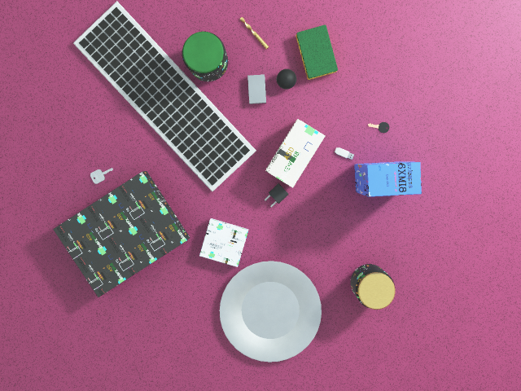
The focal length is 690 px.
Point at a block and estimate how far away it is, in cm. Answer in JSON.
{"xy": [256, 89], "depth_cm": 146.4}
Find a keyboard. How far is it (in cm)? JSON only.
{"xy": [164, 96], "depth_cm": 147.0}
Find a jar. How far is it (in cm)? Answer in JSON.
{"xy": [373, 287], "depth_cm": 139.6}
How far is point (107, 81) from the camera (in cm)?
148.2
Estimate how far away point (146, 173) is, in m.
1.46
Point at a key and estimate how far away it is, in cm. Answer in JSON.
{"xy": [98, 175], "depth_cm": 149.0}
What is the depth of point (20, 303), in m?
1.51
